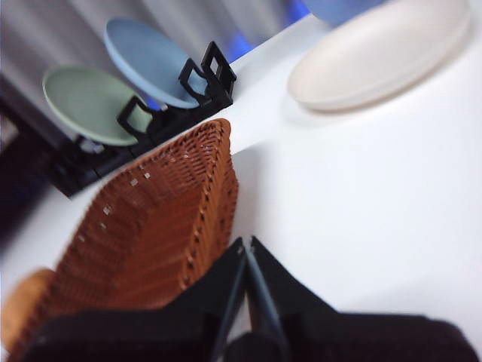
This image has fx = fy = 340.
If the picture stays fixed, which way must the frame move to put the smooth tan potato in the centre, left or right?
left
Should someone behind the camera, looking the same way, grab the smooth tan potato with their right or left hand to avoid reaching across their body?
left
